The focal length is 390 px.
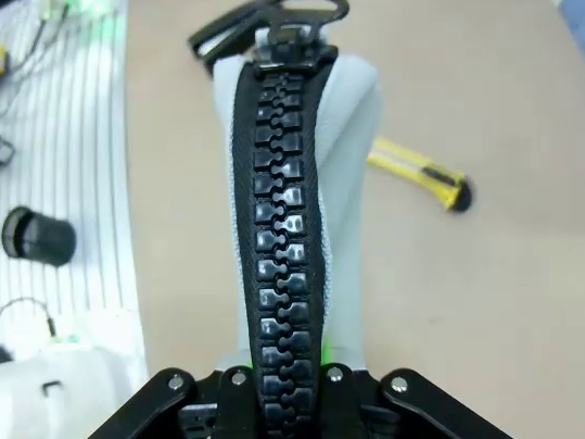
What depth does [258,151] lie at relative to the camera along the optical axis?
10.9 centimetres

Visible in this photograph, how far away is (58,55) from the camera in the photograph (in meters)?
0.662

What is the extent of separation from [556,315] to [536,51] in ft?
1.034

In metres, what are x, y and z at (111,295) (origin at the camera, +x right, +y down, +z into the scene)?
(-0.266, 0.110, 0.535)

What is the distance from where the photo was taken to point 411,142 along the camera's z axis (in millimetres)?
391

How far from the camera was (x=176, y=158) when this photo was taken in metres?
0.419

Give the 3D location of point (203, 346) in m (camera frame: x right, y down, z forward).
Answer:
(-0.087, 0.124, 0.369)

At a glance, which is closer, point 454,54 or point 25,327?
point 454,54

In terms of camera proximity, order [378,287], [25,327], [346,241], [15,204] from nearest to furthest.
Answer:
[346,241], [378,287], [25,327], [15,204]

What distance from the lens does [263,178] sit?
0.105 meters

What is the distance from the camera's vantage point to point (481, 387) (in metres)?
0.329

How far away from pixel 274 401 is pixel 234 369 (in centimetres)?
1.7

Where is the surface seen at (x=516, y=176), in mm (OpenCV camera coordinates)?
(235, -46, 370)

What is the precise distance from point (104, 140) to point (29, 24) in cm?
44.6

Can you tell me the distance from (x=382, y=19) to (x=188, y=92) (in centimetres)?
24.9

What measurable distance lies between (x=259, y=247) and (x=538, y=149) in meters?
0.399

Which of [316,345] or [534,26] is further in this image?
[534,26]

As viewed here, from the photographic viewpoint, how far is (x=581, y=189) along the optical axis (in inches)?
14.06

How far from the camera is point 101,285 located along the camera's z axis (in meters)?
0.540

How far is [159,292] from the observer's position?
386 mm

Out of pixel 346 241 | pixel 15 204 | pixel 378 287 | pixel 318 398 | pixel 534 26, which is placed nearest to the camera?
pixel 318 398

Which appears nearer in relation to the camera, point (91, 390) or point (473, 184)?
point (473, 184)

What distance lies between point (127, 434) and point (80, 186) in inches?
23.59
